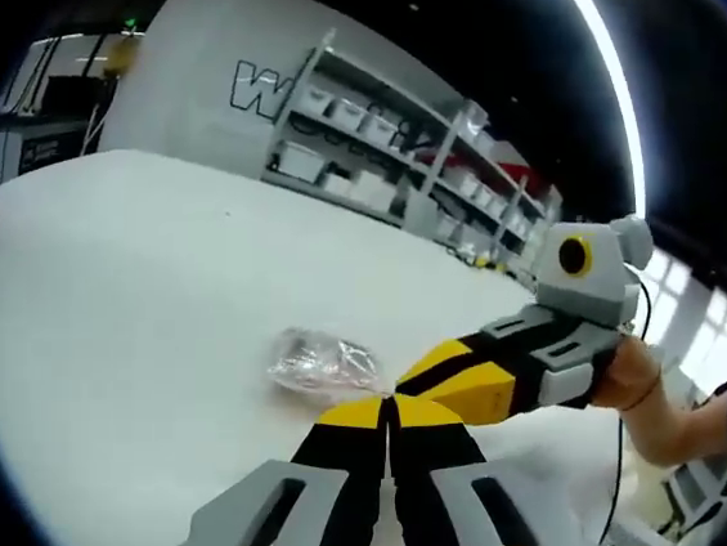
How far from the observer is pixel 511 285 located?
113.0 cm

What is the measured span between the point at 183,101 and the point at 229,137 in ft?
2.032

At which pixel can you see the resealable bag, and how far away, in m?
(321, 362), 0.159 m

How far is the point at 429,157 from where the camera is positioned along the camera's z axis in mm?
2646

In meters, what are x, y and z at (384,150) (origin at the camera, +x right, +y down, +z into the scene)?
(0.163, -1.066, 2.199)

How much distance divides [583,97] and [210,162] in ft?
12.967

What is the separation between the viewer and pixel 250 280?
0.265 m

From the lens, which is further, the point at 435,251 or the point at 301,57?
the point at 301,57

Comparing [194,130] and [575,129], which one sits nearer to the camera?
[194,130]

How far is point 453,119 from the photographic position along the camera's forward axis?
232.2 centimetres

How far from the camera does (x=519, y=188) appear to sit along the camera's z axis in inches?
116.26

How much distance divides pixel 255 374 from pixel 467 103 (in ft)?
9.733

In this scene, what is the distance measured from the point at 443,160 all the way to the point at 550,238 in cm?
248.0

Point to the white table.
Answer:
[124,290]

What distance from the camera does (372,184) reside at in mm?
2368

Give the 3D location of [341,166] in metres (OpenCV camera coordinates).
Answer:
(-0.237, -1.082, 2.645)

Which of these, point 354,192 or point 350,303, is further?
point 354,192

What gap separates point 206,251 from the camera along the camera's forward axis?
0.275m

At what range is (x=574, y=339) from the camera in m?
0.121
